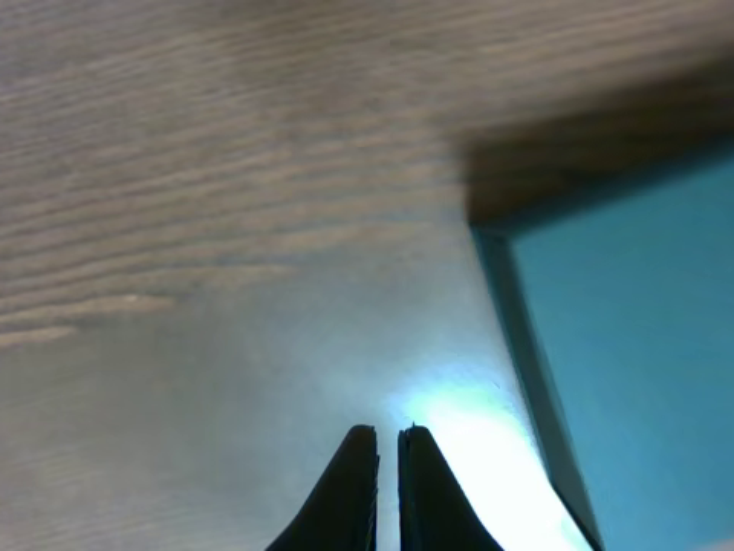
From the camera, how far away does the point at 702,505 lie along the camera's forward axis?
23.0cm

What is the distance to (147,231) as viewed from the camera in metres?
0.30

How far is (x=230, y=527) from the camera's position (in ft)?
1.05

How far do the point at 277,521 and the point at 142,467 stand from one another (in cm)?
9.1

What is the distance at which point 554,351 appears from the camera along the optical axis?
8.63 inches

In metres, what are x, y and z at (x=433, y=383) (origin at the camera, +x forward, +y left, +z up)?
(0.309, -0.042, -0.067)

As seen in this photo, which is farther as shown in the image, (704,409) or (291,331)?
(291,331)

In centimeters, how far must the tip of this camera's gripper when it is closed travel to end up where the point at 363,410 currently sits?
22.2

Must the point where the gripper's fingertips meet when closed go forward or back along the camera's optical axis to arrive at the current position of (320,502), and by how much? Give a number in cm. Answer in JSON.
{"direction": "back", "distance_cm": 3.1}

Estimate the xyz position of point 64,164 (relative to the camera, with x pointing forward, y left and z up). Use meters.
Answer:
(0.290, 0.172, 0.063)

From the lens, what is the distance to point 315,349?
30.6cm

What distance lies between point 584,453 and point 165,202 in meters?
0.26

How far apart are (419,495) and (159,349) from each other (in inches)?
10.78

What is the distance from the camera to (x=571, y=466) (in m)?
0.24

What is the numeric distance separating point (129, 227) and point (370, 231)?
0.14 metres

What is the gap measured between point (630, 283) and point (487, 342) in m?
0.11

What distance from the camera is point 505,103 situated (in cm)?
28.5

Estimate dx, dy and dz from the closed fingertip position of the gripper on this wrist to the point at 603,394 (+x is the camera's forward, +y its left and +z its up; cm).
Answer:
(12.7, -10.4, -2.1)

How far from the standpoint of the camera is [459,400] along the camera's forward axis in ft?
1.02

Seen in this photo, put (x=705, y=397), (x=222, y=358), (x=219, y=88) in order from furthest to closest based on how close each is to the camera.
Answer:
1. (x=222, y=358)
2. (x=219, y=88)
3. (x=705, y=397)

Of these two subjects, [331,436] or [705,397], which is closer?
[705,397]

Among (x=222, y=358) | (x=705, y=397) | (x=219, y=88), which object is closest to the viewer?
(x=705, y=397)

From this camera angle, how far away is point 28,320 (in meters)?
0.30

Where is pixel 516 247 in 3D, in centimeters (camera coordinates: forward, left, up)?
(21.3, -6.5, 1.2)

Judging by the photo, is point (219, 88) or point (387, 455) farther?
point (387, 455)

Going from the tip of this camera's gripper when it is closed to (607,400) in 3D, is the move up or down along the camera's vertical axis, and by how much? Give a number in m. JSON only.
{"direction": "down", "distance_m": 0.024}

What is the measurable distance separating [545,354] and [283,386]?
0.16m
